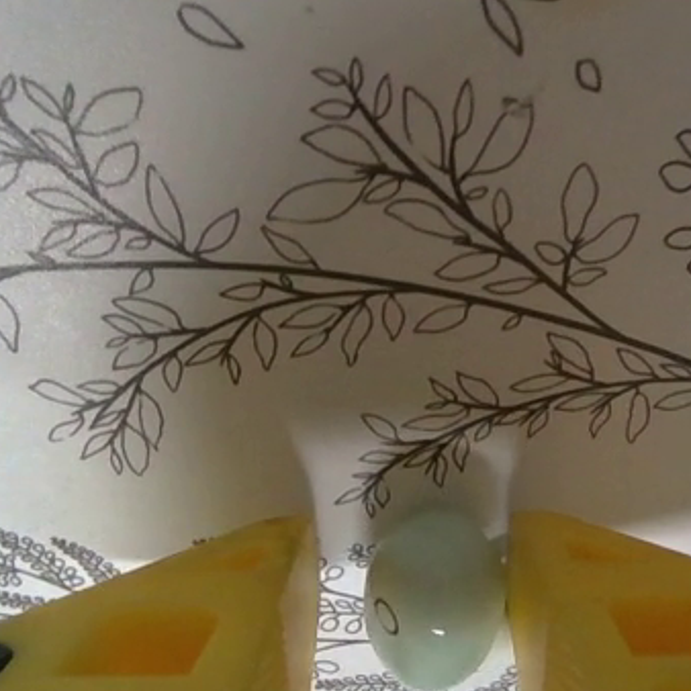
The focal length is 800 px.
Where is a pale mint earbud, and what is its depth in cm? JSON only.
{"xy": [432, 595], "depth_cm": 8.7}
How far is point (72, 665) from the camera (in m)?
0.062
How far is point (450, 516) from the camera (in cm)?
9.1
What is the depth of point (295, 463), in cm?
8.9
